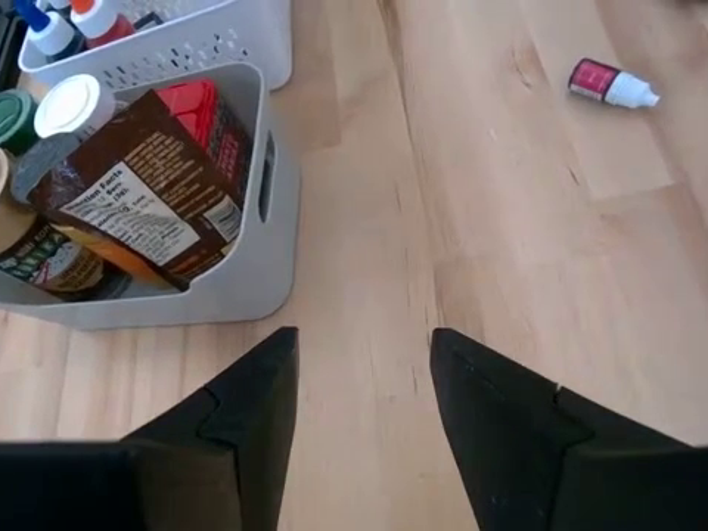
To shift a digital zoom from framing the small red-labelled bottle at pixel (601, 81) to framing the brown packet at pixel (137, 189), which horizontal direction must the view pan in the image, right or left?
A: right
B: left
B
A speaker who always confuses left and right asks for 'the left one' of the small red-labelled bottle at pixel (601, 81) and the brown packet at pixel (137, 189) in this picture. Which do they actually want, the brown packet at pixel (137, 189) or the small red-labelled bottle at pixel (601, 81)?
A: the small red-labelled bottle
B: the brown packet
A
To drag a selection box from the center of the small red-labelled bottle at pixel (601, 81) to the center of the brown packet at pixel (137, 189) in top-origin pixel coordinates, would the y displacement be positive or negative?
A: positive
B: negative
A
